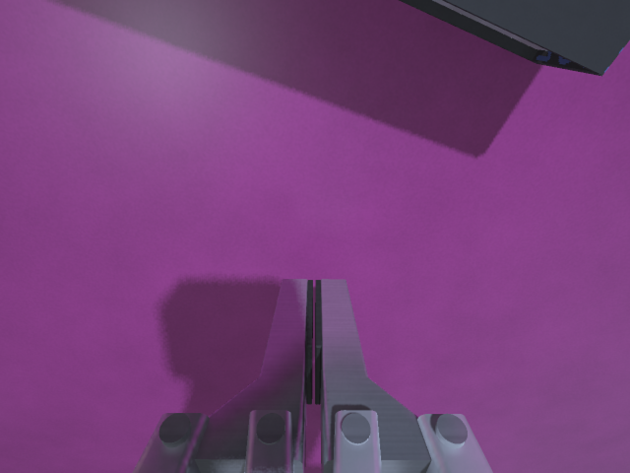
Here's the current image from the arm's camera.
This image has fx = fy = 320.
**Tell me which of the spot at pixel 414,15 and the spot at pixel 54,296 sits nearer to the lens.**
the spot at pixel 414,15

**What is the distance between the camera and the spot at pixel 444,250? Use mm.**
95 mm

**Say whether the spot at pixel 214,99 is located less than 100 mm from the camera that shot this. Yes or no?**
yes

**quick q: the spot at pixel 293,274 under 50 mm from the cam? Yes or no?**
no

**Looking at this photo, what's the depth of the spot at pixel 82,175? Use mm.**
80 mm

